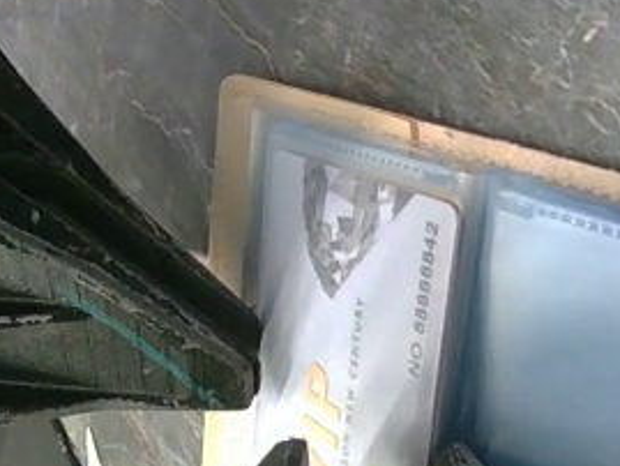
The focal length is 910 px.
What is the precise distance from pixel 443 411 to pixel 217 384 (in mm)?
49

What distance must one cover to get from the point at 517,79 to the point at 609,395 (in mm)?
49

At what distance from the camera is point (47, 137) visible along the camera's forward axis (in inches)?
6.64

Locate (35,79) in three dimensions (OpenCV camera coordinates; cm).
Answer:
(-8.3, -4.5, 29.0)

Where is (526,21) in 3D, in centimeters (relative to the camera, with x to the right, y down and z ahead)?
(3.2, -3.1, 13.6)

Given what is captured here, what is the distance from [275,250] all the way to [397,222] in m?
0.037

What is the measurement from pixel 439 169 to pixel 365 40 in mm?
30

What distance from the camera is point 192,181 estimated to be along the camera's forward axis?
21.8 centimetres

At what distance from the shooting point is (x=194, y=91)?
0.702 feet

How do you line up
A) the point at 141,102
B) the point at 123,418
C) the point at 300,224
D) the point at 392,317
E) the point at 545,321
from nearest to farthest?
the point at 545,321 < the point at 392,317 < the point at 300,224 < the point at 141,102 < the point at 123,418

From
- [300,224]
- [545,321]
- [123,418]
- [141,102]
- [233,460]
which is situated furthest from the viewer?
[123,418]

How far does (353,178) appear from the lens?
16.3cm

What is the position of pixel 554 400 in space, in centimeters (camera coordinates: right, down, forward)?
(3.6, 2.5, 12.9)

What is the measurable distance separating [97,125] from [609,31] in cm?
16.6

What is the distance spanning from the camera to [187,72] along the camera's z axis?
21.6cm

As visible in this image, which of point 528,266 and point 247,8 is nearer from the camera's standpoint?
point 528,266

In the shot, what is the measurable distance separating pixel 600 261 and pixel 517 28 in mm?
38

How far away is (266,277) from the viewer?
185 mm

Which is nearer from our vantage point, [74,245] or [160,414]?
[74,245]

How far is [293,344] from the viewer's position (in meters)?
0.178

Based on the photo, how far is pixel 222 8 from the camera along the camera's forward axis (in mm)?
203

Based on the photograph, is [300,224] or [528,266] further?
[300,224]

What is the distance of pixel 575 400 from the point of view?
0.126 metres
